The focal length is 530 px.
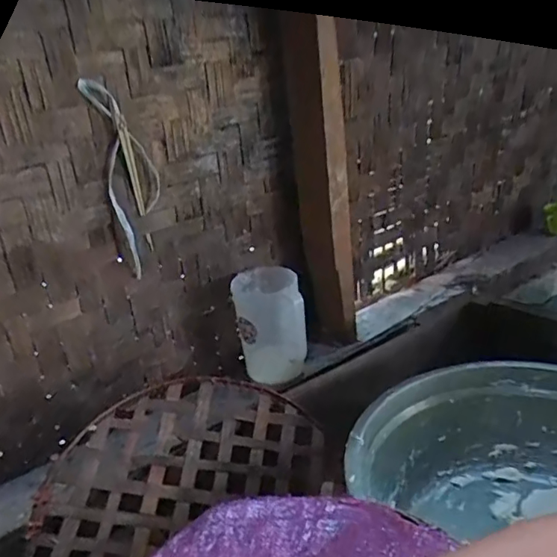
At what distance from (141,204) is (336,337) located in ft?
1.406

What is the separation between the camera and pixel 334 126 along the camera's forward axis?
812 millimetres

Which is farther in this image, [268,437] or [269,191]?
[269,191]

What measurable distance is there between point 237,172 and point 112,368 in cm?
36.3

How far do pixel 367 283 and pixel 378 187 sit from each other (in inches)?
8.15

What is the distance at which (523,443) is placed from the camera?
786 millimetres

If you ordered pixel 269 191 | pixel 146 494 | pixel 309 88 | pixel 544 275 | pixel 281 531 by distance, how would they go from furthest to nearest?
pixel 544 275 → pixel 269 191 → pixel 309 88 → pixel 146 494 → pixel 281 531

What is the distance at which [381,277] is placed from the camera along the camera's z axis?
1.155 metres

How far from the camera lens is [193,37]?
28.81 inches

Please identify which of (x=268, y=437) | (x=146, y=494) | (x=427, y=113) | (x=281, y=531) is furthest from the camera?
(x=427, y=113)

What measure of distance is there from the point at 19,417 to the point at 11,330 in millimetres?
136

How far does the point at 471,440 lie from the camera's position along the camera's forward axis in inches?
31.43

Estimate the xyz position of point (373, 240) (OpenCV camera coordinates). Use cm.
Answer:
(20.2, -8.0, 112.7)

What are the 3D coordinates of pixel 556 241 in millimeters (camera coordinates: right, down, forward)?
(668, -89, 1277)

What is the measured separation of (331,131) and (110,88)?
12.79 inches

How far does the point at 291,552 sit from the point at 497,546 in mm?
216

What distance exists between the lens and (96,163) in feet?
2.313

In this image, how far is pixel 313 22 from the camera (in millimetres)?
746

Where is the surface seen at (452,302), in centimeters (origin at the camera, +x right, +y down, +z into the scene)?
(37.1, 5.2, 113.1)

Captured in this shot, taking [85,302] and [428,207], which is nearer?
[85,302]

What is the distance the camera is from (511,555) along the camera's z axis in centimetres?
31.8

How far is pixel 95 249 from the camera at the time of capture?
0.743 metres

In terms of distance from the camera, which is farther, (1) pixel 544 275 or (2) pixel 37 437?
(1) pixel 544 275
